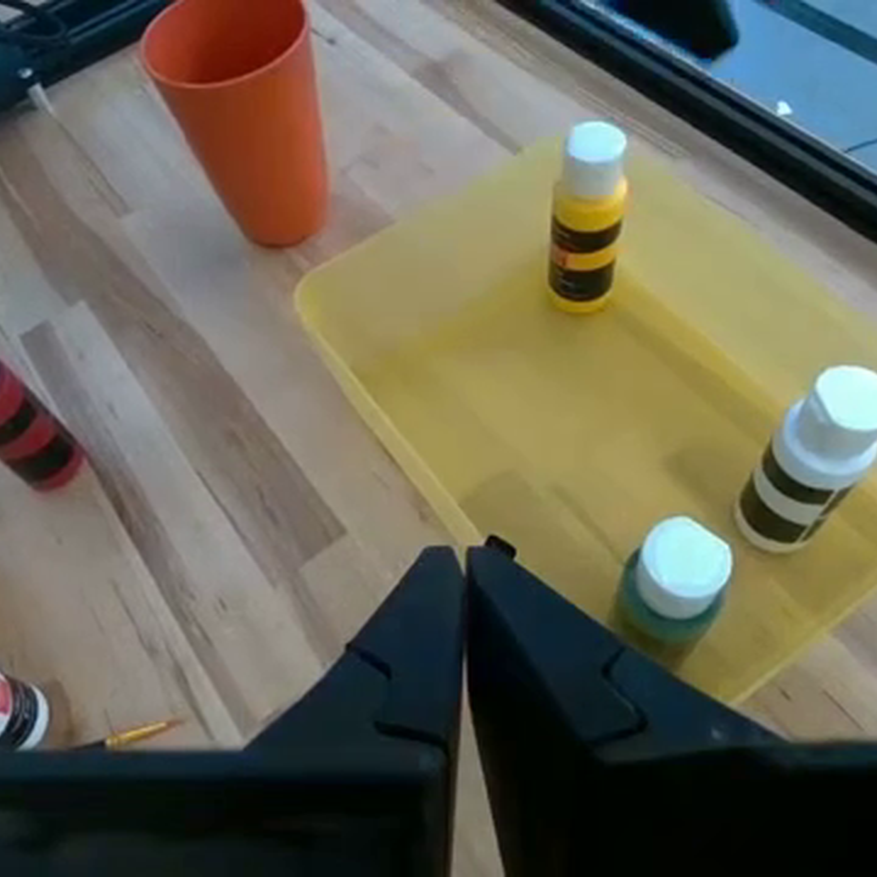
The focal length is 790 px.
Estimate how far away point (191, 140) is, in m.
0.408
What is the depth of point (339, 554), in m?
0.371
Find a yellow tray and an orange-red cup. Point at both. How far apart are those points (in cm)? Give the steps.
Yellow tray: at (571, 427), depth ≈ 38.9 cm
Orange-red cup: at (225, 47), depth ≈ 42.4 cm
Difference in the image plane ≈ 27.2 cm
Depth difference = 42.4 - 38.9 = 3.5 cm
Straight-line distance = √(difference in the image plane² + depth difference²) = √(27.2² + 3.5²) = 27.4 cm
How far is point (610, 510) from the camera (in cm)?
36.5
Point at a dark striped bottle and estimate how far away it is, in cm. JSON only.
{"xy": [822, 454], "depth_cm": 27.8}
